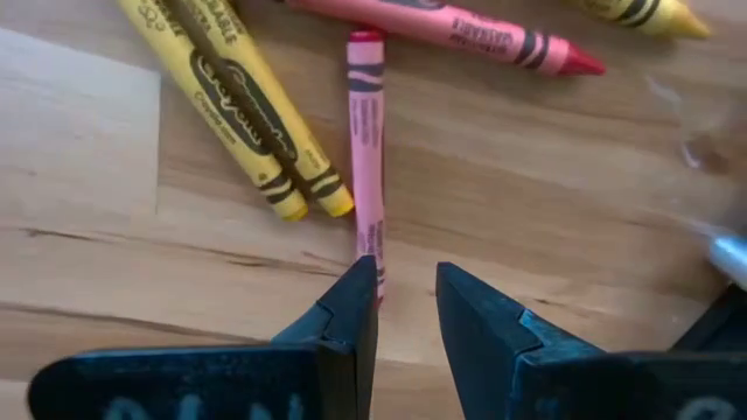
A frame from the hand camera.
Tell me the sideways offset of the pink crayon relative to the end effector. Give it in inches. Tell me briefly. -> Around 0.5 inches to the left.
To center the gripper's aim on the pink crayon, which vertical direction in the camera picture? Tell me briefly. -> Nudge it up.
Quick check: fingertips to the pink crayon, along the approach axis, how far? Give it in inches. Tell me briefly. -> Looks like 0.4 inches.
